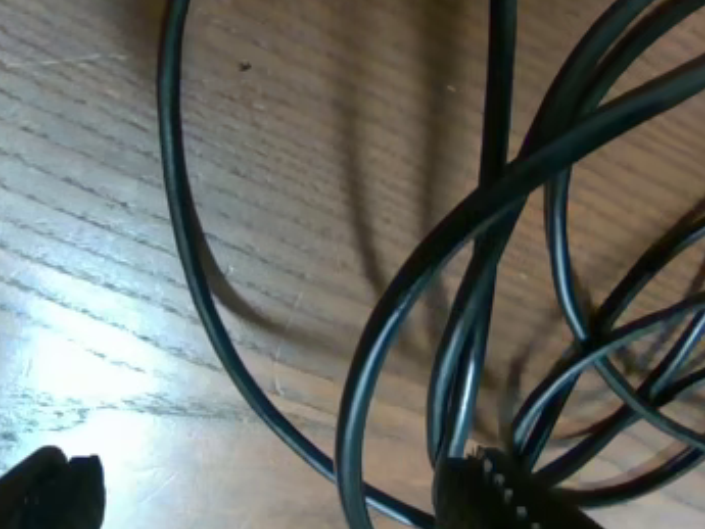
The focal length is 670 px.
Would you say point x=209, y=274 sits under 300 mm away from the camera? Yes.
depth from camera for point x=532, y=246 18.4 cm.
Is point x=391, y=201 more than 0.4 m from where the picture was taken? No.
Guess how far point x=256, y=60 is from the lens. 14.2 cm.
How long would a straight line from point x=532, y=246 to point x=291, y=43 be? 8.5 cm.
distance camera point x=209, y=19 13.6 cm.
